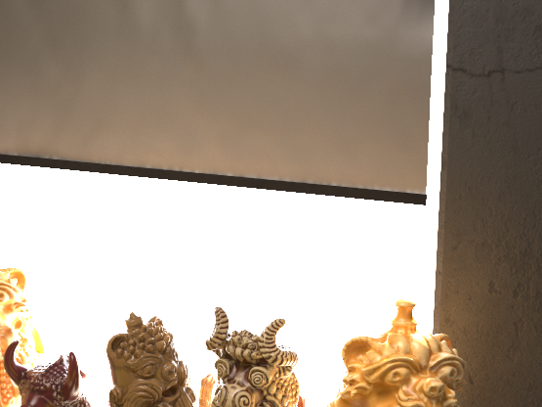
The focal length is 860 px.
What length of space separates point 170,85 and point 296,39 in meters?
0.43

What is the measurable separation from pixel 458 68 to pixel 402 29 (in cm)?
30

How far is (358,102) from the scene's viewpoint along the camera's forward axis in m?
2.41

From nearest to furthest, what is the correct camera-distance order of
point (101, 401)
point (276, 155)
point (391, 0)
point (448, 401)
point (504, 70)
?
point (448, 401) < point (504, 70) < point (391, 0) < point (276, 155) < point (101, 401)

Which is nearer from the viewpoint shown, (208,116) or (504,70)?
(504,70)

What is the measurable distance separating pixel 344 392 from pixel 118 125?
4.10ft

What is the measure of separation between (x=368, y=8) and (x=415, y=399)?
1.12 m

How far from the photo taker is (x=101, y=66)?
2.68 meters

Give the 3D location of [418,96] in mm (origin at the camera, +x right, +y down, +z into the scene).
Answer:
(401, -291, 2350)

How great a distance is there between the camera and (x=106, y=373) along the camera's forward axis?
10.2ft

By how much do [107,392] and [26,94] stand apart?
1.02 metres

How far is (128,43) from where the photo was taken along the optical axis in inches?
104

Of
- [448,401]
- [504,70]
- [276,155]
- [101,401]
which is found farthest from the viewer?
[101,401]

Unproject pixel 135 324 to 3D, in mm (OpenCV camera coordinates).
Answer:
(-310, 271, 2013)

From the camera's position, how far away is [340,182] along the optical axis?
2.46 metres

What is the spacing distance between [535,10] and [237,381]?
1.09 m

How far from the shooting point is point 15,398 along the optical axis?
2.23 meters

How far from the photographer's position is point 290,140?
8.18 feet

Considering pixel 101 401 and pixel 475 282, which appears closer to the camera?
pixel 475 282

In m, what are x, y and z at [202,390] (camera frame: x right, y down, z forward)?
(-0.18, 0.47, 2.31)

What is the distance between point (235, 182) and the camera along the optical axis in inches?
101

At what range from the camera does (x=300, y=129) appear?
248cm

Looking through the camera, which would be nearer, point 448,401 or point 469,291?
point 448,401
